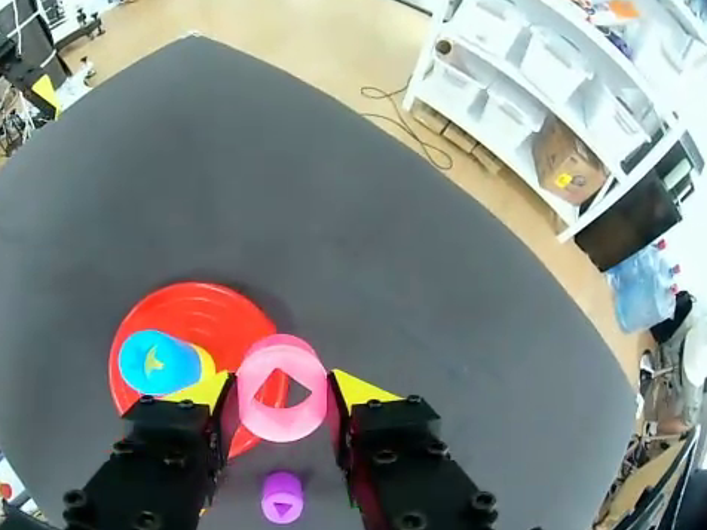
Operator: Q: distance between the point at x=104, y=226 and the point at x=464, y=147? Use cm. A rough figure will do. Don't use digits.
Robot: one hundred fifty-four centimetres
Operator: From the camera, how far is the point at x=82, y=89? Use cm. A rough figure will do. Don't use digits.
Robot: one hundred eleven centimetres
Operator: Work out how far the point at x=186, y=202 is from the camera's viewpoint. Use cm. A rough figure will do. Don't use digits.
Robot: thirty-one centimetres
Operator: In this image, which is closer: the point at x=104, y=226 or the point at x=481, y=67?
Robot: the point at x=104, y=226
